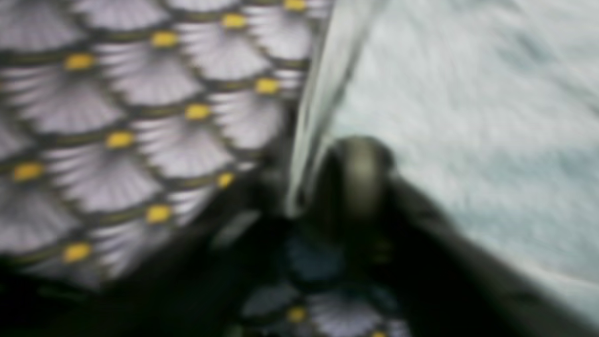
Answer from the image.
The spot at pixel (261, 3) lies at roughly 0.15 meters from the camera.
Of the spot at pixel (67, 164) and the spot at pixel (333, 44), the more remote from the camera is the spot at pixel (333, 44).
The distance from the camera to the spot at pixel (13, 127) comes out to 0.12 meters.
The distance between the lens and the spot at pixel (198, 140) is 0.14 meters.
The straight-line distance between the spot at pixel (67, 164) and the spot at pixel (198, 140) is 0.04 meters.
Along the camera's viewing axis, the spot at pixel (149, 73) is 0.13 meters out.
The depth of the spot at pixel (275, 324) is 0.14 meters.
